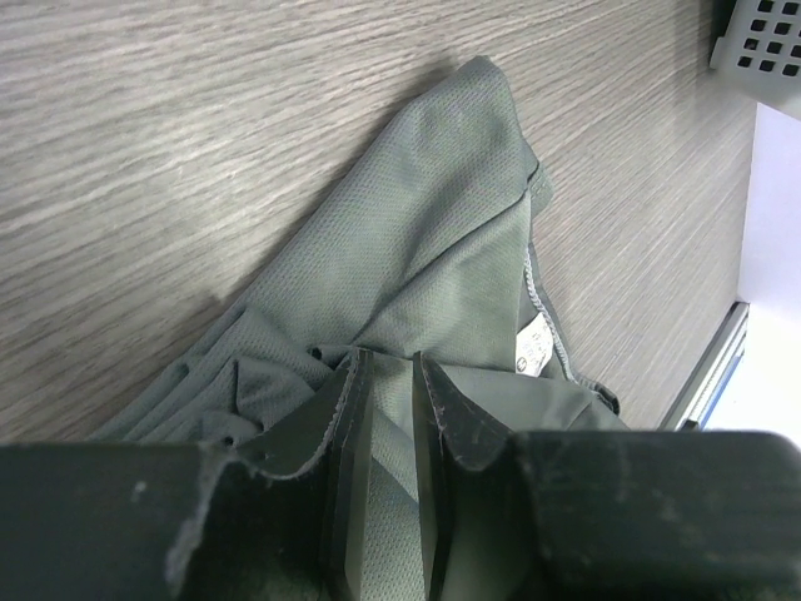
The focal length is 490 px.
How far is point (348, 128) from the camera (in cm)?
14.1
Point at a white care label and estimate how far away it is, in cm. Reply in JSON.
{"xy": [535, 338], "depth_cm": 23.0}
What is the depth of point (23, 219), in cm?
9.2
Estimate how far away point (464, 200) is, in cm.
16.5
